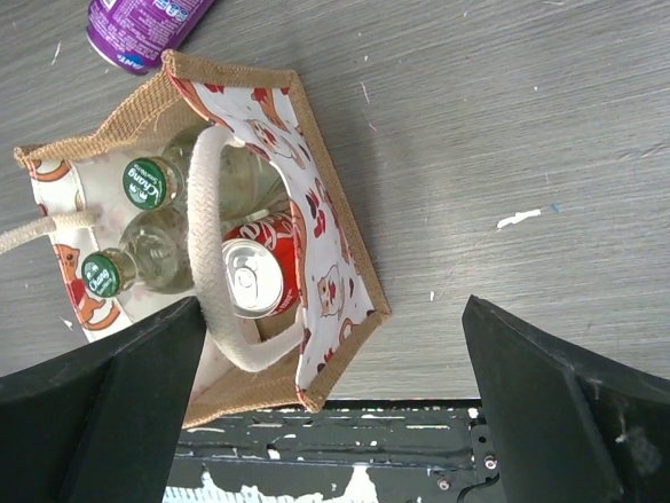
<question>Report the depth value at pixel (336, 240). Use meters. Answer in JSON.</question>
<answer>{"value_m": 0.309}</answer>
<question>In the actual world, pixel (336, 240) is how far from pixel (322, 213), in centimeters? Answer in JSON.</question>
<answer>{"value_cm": 3.2}</answer>
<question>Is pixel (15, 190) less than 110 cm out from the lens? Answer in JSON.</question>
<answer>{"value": true}</answer>
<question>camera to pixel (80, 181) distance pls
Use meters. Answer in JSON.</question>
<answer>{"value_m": 0.300}</answer>
